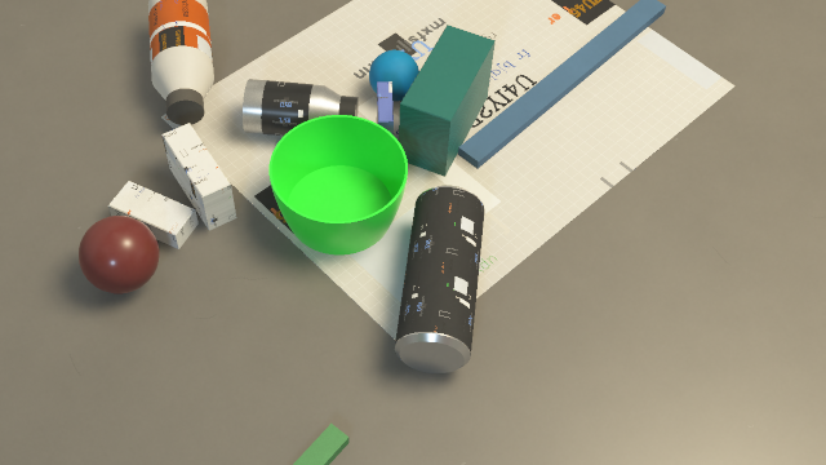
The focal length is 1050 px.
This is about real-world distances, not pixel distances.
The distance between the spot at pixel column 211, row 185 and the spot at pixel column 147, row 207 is 0.056 m.
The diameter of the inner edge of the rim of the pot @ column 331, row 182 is 0.099 m.
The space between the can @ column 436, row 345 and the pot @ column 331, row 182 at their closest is 0.010 m.
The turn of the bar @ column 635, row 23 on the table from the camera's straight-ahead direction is 41 degrees.
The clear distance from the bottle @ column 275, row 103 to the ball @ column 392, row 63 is 0.021 m.
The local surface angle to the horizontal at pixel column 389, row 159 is 80 degrees.
